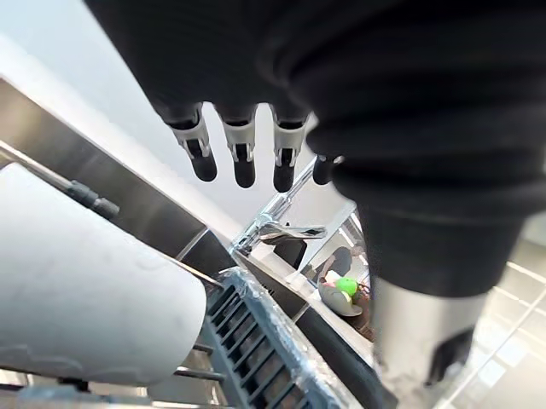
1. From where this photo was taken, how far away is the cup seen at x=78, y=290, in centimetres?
I'd say 9.6 centimetres.
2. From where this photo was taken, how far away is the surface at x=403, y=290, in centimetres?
I'd say 6.4 centimetres.
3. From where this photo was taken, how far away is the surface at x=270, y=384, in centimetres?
I'd say 24.0 centimetres.
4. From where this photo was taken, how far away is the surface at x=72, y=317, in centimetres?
I'd say 9.3 centimetres.
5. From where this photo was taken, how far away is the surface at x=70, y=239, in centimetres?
I'd say 10.1 centimetres.
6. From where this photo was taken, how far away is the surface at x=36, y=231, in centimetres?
I'd say 9.4 centimetres.
